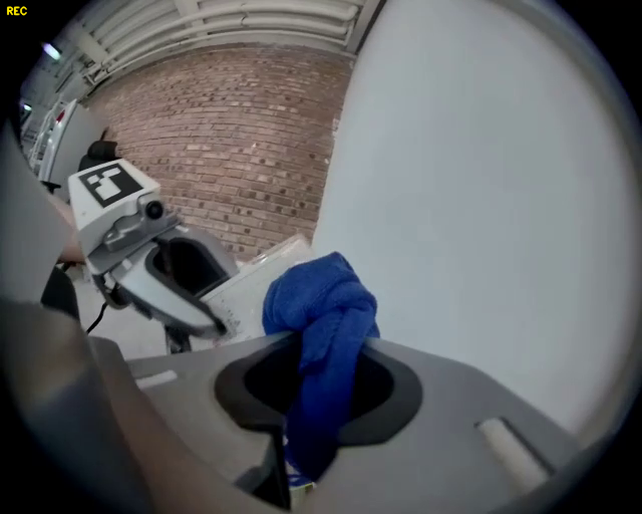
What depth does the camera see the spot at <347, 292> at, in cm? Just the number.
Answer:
9.2
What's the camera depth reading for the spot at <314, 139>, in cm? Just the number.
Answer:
88.8
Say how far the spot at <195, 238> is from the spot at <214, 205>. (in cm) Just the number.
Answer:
97.2
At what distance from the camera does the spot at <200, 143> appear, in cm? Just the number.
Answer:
74.2
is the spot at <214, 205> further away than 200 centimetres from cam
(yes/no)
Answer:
no
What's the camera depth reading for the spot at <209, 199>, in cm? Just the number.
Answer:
82.3
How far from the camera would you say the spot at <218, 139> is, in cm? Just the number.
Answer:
76.7
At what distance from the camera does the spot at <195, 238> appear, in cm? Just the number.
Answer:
12.3
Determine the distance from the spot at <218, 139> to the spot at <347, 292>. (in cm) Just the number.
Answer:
130.7
